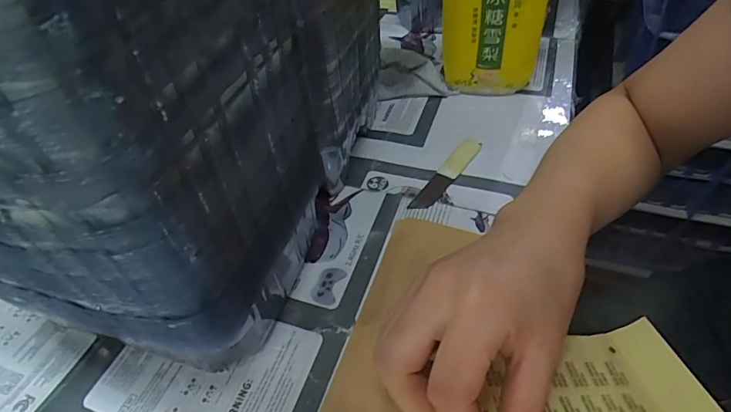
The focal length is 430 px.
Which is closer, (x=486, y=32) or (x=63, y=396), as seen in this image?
(x=63, y=396)

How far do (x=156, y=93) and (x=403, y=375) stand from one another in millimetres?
152

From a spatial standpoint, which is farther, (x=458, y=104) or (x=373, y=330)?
(x=458, y=104)

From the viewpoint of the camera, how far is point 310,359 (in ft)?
0.931

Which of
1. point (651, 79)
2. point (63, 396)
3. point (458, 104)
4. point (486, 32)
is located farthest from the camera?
point (458, 104)

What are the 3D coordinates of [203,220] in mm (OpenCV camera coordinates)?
(-71, 6, 188)

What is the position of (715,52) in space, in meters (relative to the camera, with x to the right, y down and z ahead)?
(0.215, -0.095, 0.266)

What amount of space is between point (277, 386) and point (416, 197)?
18.6cm

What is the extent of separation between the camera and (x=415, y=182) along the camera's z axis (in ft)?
1.274

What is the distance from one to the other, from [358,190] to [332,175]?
0.090 feet

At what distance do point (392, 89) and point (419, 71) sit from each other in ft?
0.119

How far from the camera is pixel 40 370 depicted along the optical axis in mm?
290

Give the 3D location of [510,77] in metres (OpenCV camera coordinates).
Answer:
(0.148, -0.131, 0.440)

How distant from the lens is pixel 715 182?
0.522 meters

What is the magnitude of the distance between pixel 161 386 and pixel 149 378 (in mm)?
11

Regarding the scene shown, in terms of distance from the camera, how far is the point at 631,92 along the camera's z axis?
1.108 ft

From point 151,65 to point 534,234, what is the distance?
0.610 ft

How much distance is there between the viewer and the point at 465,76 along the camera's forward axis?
453 mm

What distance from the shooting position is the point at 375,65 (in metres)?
0.398

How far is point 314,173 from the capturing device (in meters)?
0.305

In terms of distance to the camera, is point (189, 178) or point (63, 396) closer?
point (189, 178)

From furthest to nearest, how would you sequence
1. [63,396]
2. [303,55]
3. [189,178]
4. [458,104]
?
[458,104] → [63,396] → [303,55] → [189,178]

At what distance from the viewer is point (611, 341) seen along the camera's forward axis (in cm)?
28.5
